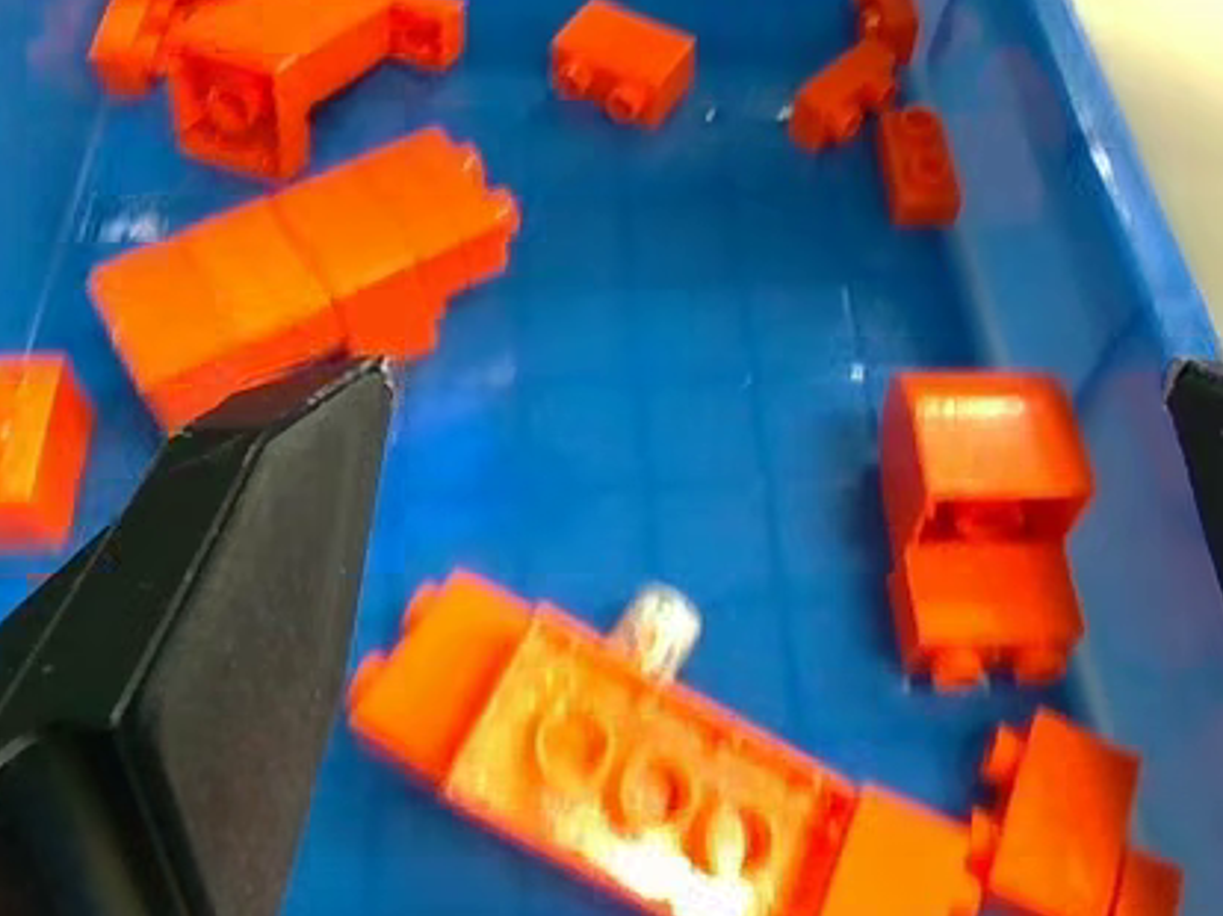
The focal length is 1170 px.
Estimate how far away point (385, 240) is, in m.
0.220
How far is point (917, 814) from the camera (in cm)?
17.4
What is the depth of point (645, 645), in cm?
19.1
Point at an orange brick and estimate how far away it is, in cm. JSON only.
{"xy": [630, 763], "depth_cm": 16.8}
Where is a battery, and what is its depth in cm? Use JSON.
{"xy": [660, 630], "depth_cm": 19.2}
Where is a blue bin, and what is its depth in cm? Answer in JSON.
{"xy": [1088, 190], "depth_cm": 20.7}
